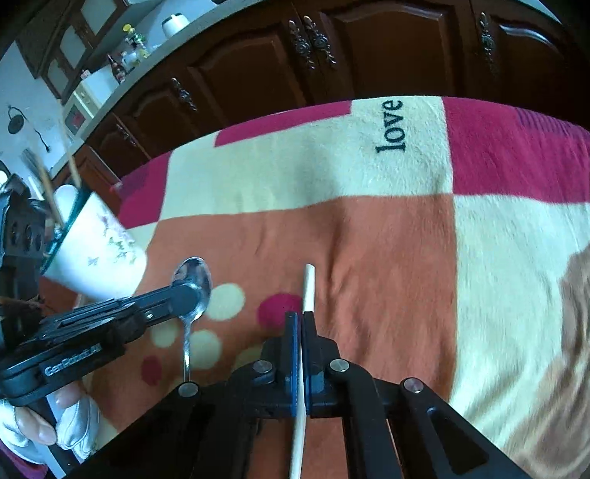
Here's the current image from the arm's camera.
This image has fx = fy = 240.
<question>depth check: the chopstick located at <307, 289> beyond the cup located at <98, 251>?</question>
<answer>No</answer>
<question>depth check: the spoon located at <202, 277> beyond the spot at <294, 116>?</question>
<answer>No</answer>
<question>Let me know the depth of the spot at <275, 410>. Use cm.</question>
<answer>I'd say 6.1 centimeters.</answer>
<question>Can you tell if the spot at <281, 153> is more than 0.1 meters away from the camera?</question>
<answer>Yes</answer>
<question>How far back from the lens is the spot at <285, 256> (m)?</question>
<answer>I'd say 0.181 meters.</answer>
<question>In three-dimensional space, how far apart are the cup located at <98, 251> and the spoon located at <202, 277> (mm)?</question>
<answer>Straight line: 143 millimeters.</answer>
